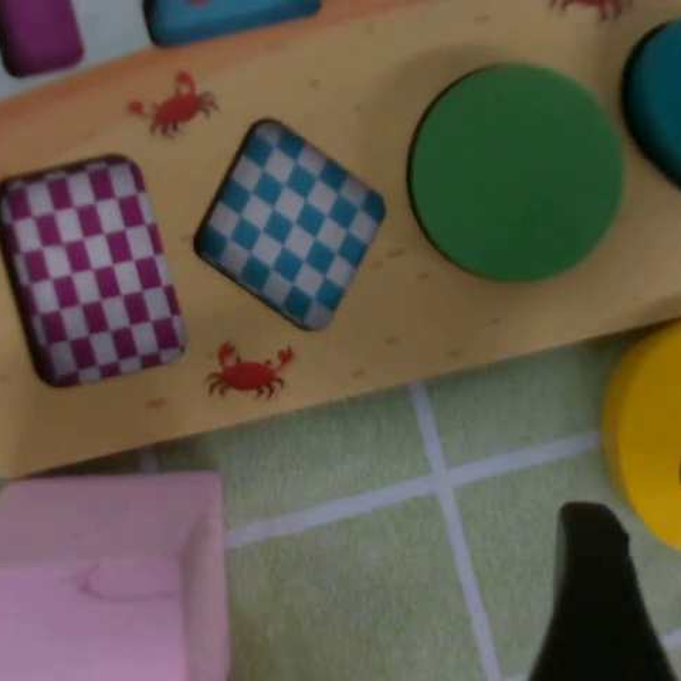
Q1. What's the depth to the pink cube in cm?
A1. 12 cm

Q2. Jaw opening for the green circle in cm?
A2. 4 cm

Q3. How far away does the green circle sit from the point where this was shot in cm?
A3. 14 cm

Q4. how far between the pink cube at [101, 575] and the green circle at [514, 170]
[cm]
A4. 9 cm

